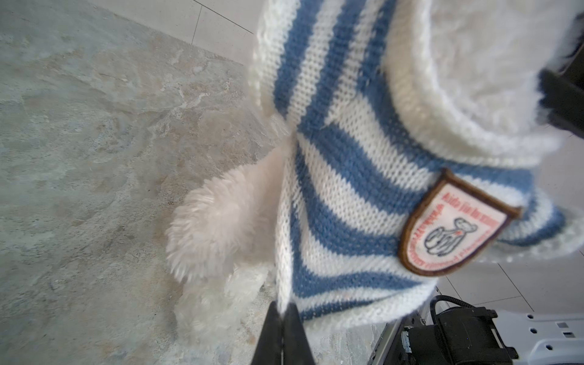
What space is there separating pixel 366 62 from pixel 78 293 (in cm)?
26.5

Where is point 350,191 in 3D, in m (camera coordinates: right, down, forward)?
(0.025, -0.001, 0.073)

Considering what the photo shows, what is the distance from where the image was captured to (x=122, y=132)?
27.7 centimetres

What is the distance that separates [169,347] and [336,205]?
224 mm

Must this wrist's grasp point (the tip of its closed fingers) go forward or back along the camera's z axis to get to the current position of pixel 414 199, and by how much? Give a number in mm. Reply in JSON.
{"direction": "back", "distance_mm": 26}

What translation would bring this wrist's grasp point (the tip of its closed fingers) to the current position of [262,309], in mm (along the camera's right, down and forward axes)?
(-25, 92, 177)

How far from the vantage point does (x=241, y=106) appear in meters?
0.48

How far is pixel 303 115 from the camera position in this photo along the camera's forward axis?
74 millimetres

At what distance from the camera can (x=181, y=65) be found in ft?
1.40

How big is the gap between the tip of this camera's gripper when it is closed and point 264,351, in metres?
0.03

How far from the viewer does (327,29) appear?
0.06 metres

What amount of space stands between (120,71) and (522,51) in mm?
446

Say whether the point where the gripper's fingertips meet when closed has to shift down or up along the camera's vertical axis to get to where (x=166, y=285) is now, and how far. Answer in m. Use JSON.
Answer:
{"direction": "down", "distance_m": 0.041}

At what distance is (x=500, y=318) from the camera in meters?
0.30

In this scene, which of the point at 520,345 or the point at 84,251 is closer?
the point at 84,251

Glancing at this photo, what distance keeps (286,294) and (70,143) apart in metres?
0.30

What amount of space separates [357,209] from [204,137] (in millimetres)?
348

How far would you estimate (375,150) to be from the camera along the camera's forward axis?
66mm

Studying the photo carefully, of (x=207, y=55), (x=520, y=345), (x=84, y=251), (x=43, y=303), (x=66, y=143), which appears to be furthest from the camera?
(x=207, y=55)

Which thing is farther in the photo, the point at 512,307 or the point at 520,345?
the point at 512,307

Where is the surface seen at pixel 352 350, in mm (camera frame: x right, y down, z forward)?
(114, 235, 327)

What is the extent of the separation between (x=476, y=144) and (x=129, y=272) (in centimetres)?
27.2

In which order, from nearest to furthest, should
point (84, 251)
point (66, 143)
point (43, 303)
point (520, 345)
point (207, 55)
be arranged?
point (43, 303) < point (84, 251) < point (66, 143) < point (520, 345) < point (207, 55)

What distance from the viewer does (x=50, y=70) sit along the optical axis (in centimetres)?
26.2

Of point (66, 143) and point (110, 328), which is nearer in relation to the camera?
point (110, 328)

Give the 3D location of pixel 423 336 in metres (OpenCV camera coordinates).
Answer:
(0.264, 0.245, 0.377)

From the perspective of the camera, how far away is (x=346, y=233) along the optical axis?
0.256ft
